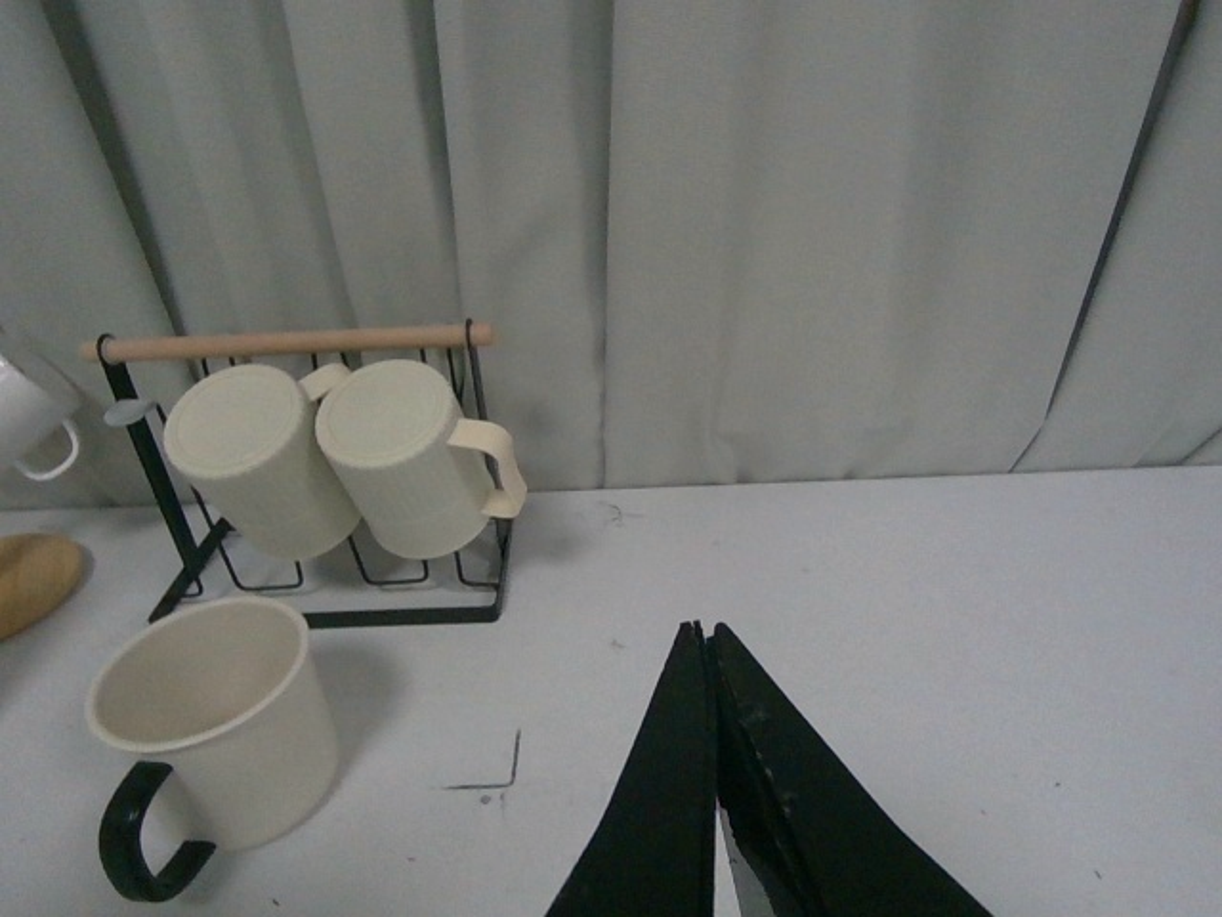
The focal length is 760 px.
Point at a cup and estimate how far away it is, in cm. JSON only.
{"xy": [210, 698], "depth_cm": 39.5}
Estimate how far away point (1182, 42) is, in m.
0.435
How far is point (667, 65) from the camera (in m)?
0.414
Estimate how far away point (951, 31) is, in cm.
42.0
